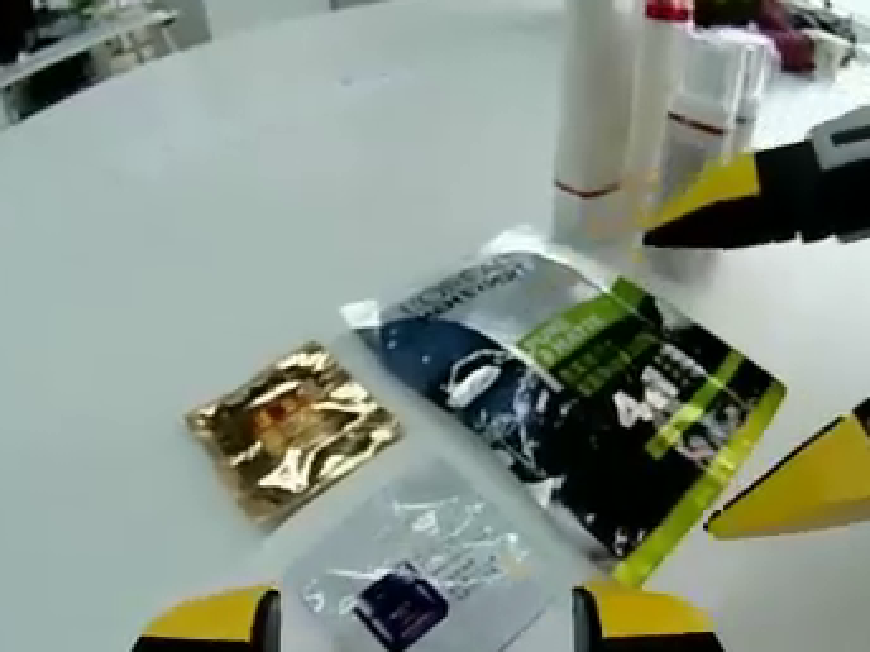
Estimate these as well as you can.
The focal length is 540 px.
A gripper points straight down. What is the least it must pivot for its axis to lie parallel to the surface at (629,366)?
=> 88°
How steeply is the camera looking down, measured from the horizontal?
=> 42°
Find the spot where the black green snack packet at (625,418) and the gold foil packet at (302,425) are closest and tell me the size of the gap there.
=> 14 millimetres
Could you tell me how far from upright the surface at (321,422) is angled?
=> 90°
